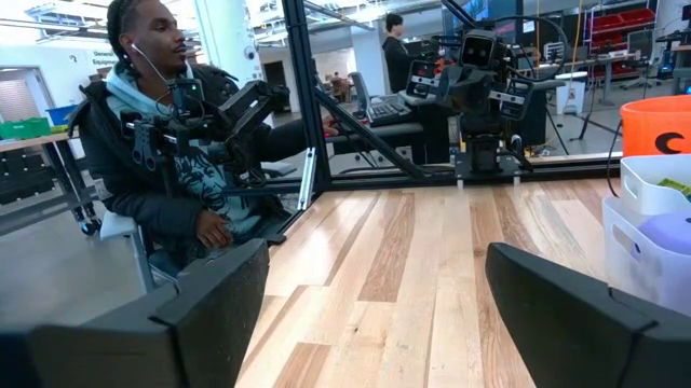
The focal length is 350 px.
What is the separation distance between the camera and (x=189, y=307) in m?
0.065

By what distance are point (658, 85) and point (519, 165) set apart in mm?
4339

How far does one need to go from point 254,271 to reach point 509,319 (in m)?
0.070

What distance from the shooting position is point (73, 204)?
8.900 feet

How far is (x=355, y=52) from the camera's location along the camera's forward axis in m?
3.866

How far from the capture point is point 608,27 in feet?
12.376

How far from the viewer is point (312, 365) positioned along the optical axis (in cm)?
32.7

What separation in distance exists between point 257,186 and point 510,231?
57.5 cm

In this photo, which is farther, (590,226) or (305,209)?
(305,209)

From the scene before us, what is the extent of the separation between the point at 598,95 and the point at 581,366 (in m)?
4.883

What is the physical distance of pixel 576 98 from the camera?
3.881 metres

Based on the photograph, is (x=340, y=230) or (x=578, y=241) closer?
(x=578, y=241)

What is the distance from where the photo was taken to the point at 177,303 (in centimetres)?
6.6

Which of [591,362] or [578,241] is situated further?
[578,241]

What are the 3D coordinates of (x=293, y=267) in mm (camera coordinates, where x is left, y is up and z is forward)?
(76, -104, 504)

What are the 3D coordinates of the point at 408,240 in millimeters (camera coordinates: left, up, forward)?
(-94, -69, 533)

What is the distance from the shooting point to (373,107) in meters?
1.383

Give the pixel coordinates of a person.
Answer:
(124,181)
